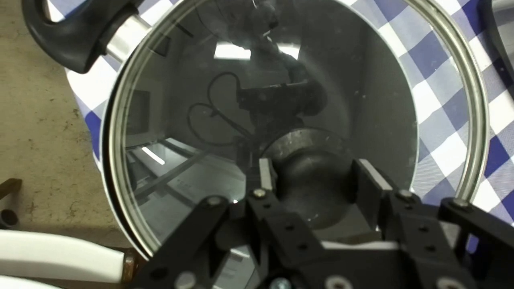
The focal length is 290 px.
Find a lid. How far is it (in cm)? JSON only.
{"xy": [331, 79], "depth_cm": 18.8}
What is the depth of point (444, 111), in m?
0.359
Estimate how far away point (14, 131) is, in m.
0.957
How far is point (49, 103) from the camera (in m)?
0.957
